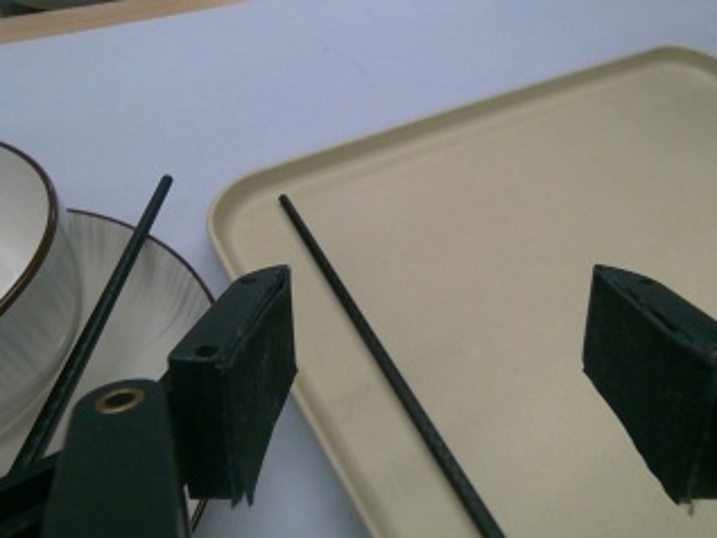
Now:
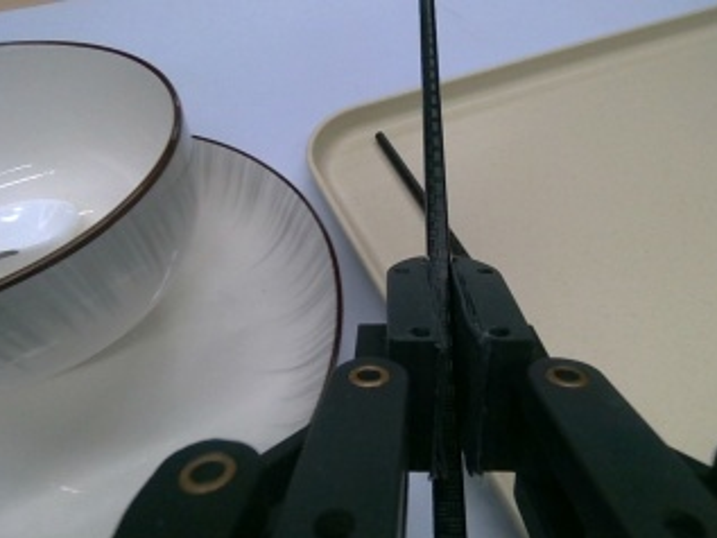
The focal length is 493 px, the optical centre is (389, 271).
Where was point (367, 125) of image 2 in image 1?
[271, 187]
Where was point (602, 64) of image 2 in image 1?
[497, 120]
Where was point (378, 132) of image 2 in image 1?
[282, 194]
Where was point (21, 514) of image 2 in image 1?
out of view
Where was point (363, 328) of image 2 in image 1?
on the gripper
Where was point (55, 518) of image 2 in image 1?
out of view
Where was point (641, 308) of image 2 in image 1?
[529, 361]
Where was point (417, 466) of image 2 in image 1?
on the gripper
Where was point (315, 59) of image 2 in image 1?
[221, 118]
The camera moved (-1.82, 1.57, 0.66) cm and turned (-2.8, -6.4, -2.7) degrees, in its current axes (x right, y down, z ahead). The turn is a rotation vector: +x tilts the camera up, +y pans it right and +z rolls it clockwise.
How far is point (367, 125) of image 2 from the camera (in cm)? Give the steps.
Match in image 1: (271, 187)
Lens distortion: small
Corrected for the turn = (271, 187) rotated by (2.8, 6.4, 2.7) degrees = (332, 160)
Disparity in x = 332 - 367 = -35 px
Pixels from centre = 332 - 389 = -57 px
Depth = (focal length * move right - pixels from centre * move ahead) / disparity = (493 * (-1.82) - (-57) * 0.66) / (-35) = (-897.26 - (-37.62)) / (-35) = -859.64 / (-35) = 24.6 cm
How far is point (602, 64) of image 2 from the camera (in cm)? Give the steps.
Match in image 1: (497, 120)
Lens distortion: small
Corrected for the turn = (497, 120) rotated by (2.8, 6.4, 2.7) degrees = (567, 95)
Disparity in x = 567 - 602 = -35 px
Pixels from centre = 567 - 389 = 178 px
Depth = (focal length * move right - pixels from centre * move ahead) / disparity = (493 * (-1.82) - 178 * 0.66) / (-35) = (-897.26 - 117.48) / (-35) = -1014.74 / (-35) = 29.0 cm
